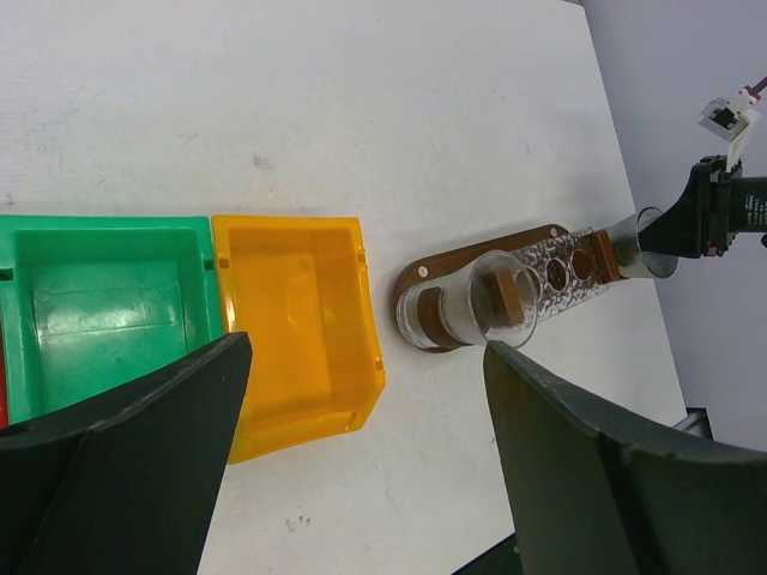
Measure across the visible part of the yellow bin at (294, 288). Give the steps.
Physical size ≈ 17.5 cm
Opposite edges: (292, 218), (308, 440)
Apparent size = √((308 − 292)² + (440 − 218)²) = 223 px
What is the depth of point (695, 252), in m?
0.499
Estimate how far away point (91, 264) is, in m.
0.347
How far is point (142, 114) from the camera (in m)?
0.387
